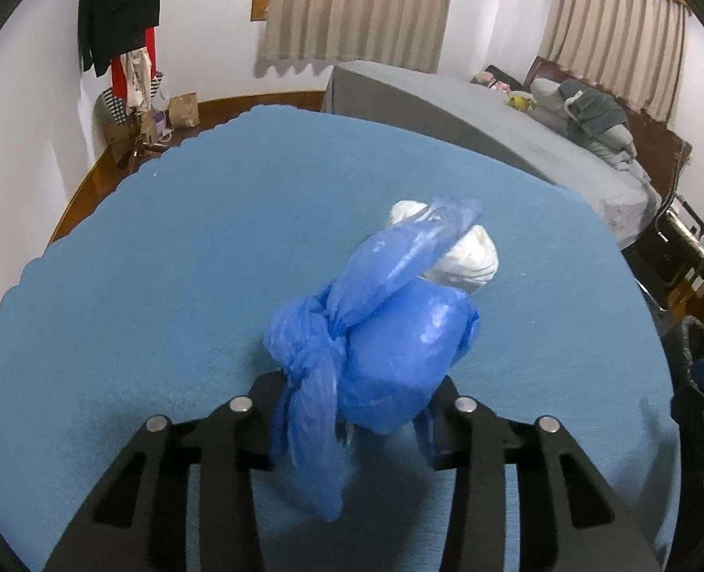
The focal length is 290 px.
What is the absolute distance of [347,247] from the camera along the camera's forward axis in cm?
19.3

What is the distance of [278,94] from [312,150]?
6.817ft

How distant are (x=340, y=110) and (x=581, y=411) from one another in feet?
6.095

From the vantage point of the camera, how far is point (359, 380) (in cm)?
8.1

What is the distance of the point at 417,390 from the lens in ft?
0.254

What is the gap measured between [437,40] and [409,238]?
284.5 centimetres

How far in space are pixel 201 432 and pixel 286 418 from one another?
0.027 metres

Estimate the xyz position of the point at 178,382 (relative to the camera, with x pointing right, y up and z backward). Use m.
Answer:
(-0.084, -0.047, -0.117)

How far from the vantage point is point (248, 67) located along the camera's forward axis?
1.579 metres

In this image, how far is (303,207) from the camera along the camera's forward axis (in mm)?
218

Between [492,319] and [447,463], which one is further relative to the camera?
[492,319]

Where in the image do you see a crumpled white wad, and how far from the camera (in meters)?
(470, 258), 0.149 meters

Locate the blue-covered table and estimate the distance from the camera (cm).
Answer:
[186,254], 17.2 cm

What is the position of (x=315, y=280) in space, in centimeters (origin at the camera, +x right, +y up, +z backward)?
(-2.2, 0.3, -17.1)

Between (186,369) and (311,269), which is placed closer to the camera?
(186,369)

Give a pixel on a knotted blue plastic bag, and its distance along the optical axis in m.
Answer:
[389, 349], 0.081 m

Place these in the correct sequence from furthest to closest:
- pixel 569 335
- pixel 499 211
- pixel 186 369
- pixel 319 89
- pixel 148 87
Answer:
pixel 319 89 → pixel 148 87 → pixel 499 211 → pixel 569 335 → pixel 186 369

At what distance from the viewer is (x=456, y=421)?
7.4 centimetres

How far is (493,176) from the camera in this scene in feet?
1.006

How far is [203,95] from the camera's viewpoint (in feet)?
5.232
